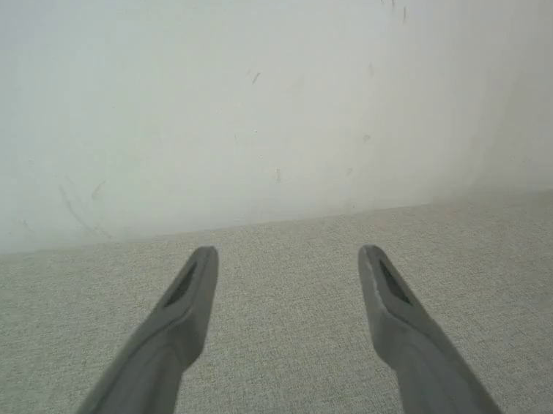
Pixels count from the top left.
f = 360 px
In this photo, does the spot at [98, 192] lie less than 30cm from the point the shot was taken from? Write 1 for yes and 0 for no.
0
Estimate depth: the spot at [433, 186]. Answer in a sentence.
The depth is 57.3cm.
Report the depth value at the white wall at pixel [201, 96]. Answer in a sentence.
The depth is 42.8cm.
How far is the white wall at pixel [201, 96] to the spot at [423, 81]? Tell me briefly.
Around 29.3cm.
distance from the spot at [431, 61] to the spot at [6, 355]? Answer in a sentence.
I'd say 52.4cm.
Along the viewing direction, how far away is the spot at [431, 61]? Answer in a sentence.
I'd estimate 46.2cm.
Which one is more in the foreground, the spot at [6, 355] or the spot at [423, 81]? Answer in a sentence.
The spot at [6, 355] sits closer.
